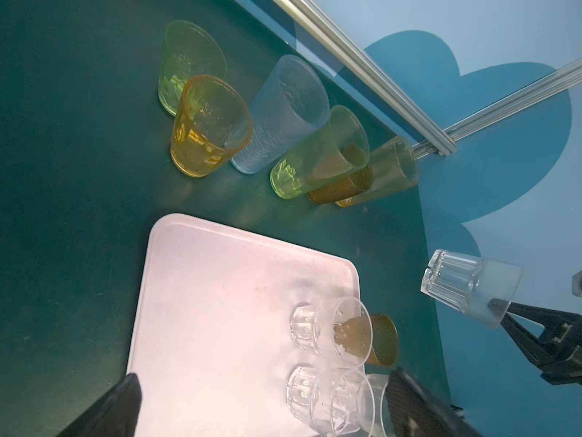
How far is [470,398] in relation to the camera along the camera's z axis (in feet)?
2.060

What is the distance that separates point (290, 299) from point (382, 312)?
0.262 meters

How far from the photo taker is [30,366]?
0.563 ft

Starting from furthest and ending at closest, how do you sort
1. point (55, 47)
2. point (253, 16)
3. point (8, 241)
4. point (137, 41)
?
point (253, 16)
point (137, 41)
point (55, 47)
point (8, 241)

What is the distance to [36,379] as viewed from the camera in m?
0.172

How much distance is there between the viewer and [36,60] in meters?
0.239

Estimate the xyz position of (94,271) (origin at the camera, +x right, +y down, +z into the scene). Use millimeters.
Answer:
(-199, 50, 220)

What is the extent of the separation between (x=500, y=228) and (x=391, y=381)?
77.5 centimetres

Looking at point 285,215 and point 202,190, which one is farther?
point 285,215

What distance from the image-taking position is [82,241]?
0.724 ft

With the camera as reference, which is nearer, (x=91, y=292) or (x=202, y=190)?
(x=91, y=292)

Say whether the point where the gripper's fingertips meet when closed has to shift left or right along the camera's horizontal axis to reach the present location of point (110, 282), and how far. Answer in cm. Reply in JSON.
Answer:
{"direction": "left", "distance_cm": 17.5}

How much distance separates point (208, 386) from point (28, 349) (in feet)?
0.570

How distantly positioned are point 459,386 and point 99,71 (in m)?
0.941

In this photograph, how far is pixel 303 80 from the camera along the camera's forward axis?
319 millimetres

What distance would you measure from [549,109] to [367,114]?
412 mm

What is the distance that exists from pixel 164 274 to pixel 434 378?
0.675 meters

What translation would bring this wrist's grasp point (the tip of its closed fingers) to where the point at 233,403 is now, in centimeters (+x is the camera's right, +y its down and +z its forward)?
(-5.9, 15.1, 18.6)

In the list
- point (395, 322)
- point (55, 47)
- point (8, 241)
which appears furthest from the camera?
point (395, 322)

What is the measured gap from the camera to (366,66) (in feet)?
1.878

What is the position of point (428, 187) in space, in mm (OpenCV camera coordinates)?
(424, -83, 834)

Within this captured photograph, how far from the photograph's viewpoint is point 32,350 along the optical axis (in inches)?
6.90

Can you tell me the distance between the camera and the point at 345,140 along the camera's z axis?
14.77 inches

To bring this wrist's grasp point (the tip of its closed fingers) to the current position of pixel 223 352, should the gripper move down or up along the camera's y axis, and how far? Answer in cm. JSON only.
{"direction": "down", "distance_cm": 9.6}

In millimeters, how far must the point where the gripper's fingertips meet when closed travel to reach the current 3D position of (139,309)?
208

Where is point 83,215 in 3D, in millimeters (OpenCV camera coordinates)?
(-213, -3, 227)

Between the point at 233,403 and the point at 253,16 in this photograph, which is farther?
the point at 253,16
